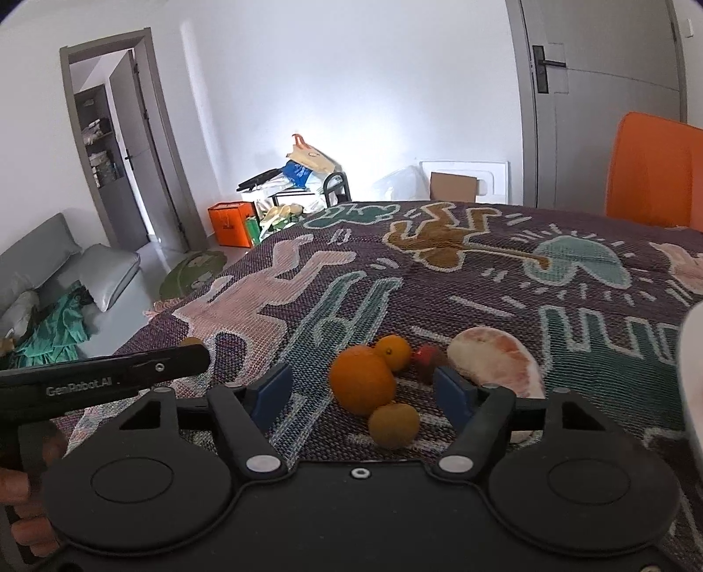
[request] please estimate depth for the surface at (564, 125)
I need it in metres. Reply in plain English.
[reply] Along the camera's viewing axis, the surface at (564, 125) is 1.151 metres out.
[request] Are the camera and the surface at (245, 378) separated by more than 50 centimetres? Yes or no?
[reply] No.
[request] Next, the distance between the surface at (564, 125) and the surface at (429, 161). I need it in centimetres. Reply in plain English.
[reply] In the real scene, the surface at (564, 125) and the surface at (429, 161) are separated by 73.6 centimetres, point to point.
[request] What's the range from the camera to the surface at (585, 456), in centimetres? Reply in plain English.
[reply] The range from the camera to the surface at (585, 456) is 5.0 centimetres.
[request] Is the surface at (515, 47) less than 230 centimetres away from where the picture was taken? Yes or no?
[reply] Yes.
